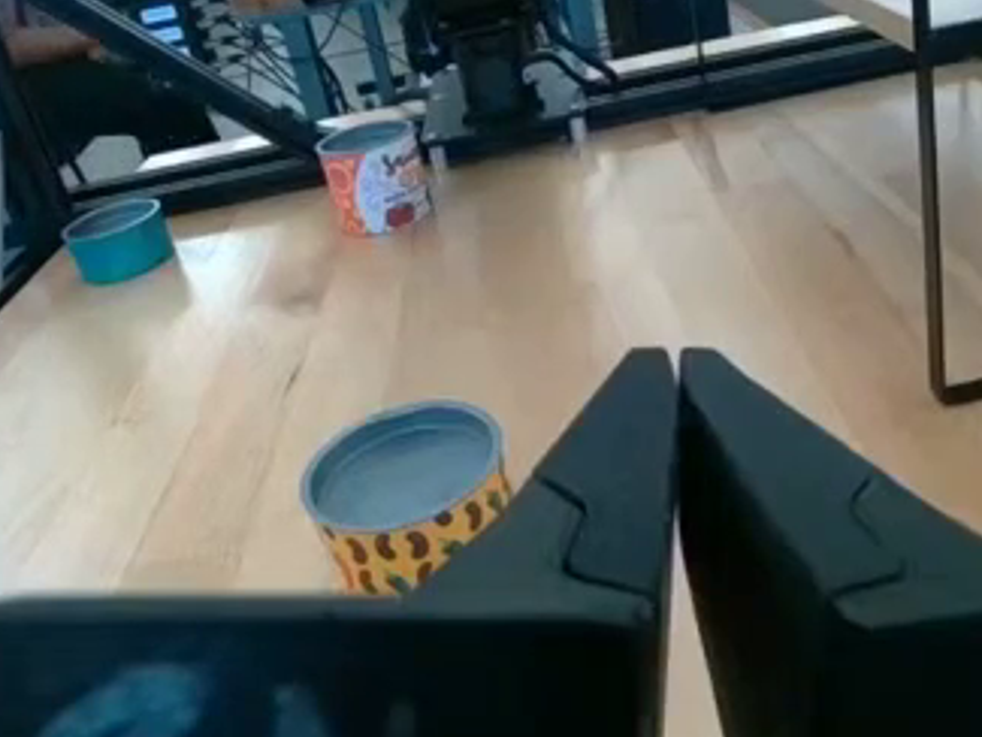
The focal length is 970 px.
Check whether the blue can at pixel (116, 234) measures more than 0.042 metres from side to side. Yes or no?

yes

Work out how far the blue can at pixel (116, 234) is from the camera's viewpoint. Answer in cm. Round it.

64

